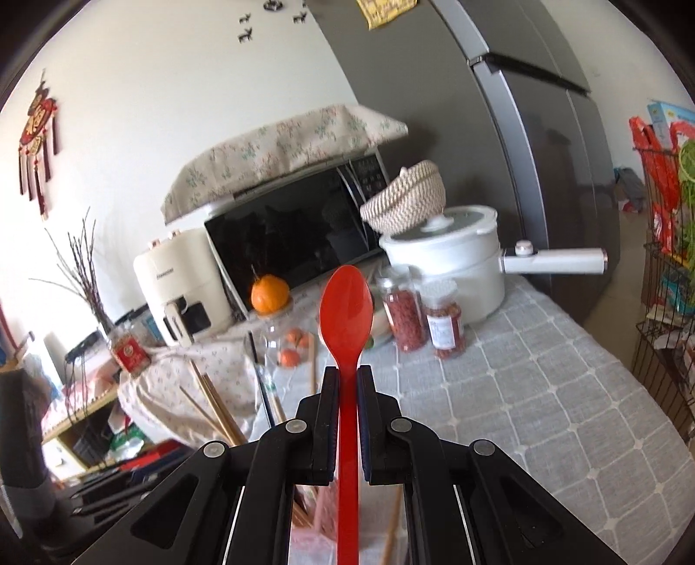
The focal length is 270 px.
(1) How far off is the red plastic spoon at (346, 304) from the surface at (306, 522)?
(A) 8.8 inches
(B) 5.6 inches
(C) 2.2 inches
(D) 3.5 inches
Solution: (A) 8.8 inches
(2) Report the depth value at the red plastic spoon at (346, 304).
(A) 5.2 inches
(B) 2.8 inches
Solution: (A) 5.2 inches
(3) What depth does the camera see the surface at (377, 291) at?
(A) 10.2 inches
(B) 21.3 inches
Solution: (B) 21.3 inches
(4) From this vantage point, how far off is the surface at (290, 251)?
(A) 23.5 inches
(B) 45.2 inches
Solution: (A) 23.5 inches
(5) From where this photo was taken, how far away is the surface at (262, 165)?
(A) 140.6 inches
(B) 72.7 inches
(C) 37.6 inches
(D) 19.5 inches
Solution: (D) 19.5 inches
